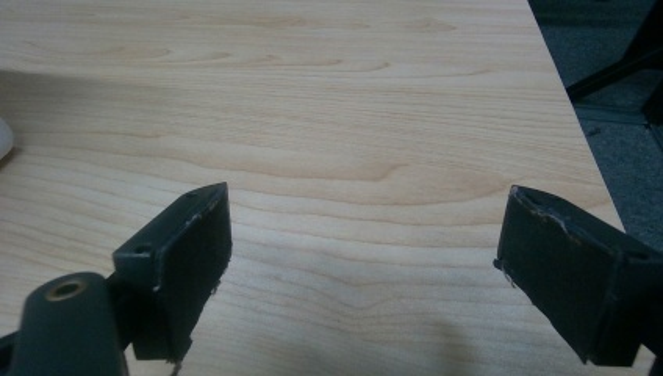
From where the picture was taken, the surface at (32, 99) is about 222 millimetres away.
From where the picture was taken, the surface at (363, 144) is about 177 millimetres away.
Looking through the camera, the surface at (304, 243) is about 140 millimetres away.
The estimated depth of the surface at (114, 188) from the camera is 164 millimetres.
